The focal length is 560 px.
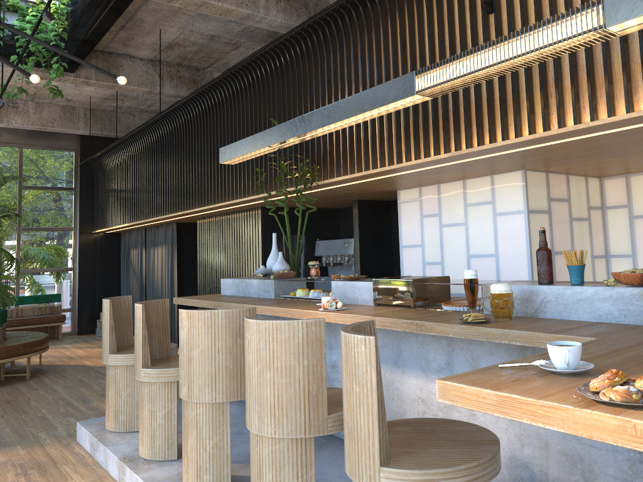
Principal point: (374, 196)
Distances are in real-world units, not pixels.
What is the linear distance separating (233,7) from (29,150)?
7.57 metres

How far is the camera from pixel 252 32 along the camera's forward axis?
7620 mm

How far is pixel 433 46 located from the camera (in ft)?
13.5

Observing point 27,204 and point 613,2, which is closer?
point 613,2

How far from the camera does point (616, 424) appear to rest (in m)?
1.08

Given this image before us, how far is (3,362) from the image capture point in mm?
6527

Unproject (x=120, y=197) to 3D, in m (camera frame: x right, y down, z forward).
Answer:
(-4.59, 0.02, 10.06)

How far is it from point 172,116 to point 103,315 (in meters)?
4.31

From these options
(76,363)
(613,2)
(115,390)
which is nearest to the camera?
(613,2)

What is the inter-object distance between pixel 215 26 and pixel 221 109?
4.15ft

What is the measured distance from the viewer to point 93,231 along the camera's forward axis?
11.4m

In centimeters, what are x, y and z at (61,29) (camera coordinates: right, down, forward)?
(-356, -190, 635)

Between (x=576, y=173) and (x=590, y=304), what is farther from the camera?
(x=576, y=173)

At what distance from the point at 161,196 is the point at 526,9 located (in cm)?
657

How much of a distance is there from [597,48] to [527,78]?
440mm

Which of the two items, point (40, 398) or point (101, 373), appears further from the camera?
point (101, 373)

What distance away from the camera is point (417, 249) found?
5587 millimetres

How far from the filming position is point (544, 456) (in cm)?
258

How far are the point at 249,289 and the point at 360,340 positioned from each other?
3220 mm

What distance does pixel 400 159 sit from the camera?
14.2ft

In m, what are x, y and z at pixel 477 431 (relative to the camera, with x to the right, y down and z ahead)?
(0.38, 0.87, 2.05)

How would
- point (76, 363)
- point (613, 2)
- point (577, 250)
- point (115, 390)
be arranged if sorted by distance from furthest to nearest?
point (76, 363), point (577, 250), point (115, 390), point (613, 2)

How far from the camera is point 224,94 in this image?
22.1 feet
